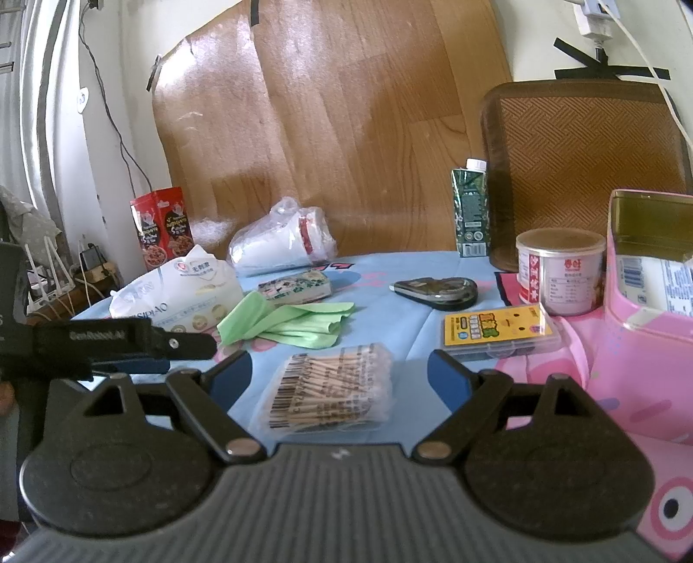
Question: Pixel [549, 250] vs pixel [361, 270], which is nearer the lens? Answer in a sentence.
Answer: Pixel [549, 250] is closest.

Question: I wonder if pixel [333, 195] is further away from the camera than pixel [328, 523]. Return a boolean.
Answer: true

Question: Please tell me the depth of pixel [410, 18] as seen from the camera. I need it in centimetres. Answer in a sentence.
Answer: The depth is 35.0 cm.

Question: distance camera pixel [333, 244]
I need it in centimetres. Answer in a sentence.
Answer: That's 46.7 cm.

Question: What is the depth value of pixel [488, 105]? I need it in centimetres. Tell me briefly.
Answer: Around 36.8 cm.

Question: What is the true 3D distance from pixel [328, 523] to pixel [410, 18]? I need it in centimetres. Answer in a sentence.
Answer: I get 53.4 cm.

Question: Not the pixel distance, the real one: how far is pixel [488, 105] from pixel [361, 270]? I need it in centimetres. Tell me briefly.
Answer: About 29.5 cm.

